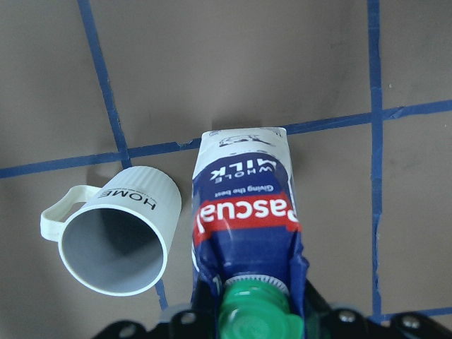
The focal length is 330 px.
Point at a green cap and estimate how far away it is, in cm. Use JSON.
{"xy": [255, 312], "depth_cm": 12.4}
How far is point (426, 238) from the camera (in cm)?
34.4
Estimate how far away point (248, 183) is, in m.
0.15
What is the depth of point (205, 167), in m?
0.19
